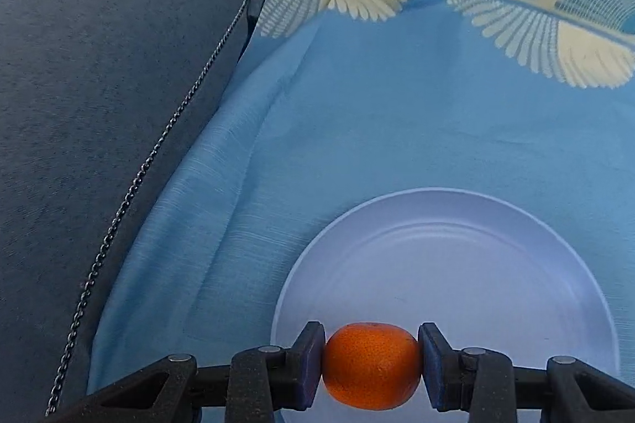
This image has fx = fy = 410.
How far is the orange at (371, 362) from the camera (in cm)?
13.5
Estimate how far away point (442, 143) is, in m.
0.299
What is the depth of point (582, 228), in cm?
27.5
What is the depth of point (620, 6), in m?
0.385
